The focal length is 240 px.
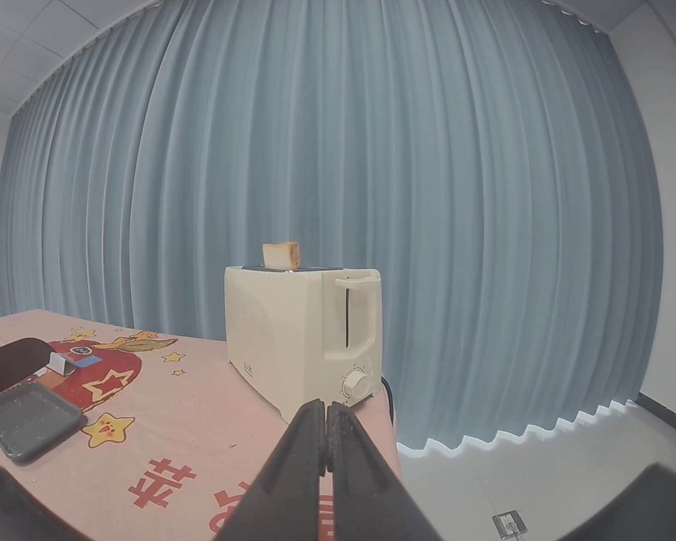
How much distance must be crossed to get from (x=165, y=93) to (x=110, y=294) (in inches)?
43.82

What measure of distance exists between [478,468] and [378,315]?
46.54 inches

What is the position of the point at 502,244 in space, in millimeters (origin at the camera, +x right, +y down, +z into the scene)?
(672, -110, 870)

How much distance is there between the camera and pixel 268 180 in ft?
3.017

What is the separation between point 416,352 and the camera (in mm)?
943

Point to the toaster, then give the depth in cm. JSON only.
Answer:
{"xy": [300, 338], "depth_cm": 20.7}

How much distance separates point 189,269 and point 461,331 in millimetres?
1233

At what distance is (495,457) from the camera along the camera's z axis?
0.848 m

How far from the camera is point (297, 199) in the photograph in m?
0.912

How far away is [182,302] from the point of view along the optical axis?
0.989m

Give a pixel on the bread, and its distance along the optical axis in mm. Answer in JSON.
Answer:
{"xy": [282, 255], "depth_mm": 271}

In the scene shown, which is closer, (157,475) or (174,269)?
(157,475)

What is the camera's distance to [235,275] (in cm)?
31.5

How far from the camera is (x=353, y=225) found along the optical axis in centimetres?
91.0

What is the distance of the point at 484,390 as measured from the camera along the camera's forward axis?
905mm

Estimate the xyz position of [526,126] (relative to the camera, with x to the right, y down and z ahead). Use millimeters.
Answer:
(838, -645, 808)

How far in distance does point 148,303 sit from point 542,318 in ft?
6.025

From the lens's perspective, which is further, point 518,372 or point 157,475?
point 518,372

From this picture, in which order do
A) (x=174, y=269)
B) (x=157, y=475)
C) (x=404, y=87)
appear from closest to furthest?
(x=157, y=475), (x=404, y=87), (x=174, y=269)
